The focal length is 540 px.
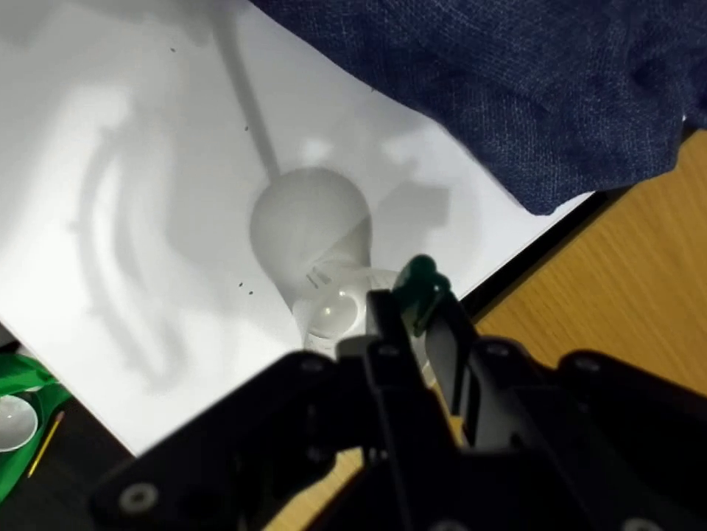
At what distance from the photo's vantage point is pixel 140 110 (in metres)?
0.362

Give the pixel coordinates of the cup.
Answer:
[330,313]

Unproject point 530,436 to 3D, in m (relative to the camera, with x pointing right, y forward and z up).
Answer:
(0.030, 0.094, -0.029)

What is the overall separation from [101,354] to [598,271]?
42.9 cm

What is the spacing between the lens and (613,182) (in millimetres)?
440

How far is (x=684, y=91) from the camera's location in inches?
17.53

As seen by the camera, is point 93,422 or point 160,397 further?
point 93,422

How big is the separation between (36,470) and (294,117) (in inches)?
44.92

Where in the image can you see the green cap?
(420, 281)

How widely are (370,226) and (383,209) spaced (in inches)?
0.68

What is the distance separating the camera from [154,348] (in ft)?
1.283

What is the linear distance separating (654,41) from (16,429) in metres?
1.190

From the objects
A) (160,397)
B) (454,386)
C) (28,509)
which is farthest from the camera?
(28,509)

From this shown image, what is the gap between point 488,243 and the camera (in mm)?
466

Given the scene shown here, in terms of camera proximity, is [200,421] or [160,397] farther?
[160,397]

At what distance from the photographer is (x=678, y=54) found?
43.0cm

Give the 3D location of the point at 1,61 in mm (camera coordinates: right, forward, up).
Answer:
(-226, 330, 131)

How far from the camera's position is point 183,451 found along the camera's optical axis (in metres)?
0.091

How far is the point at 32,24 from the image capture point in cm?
33.2
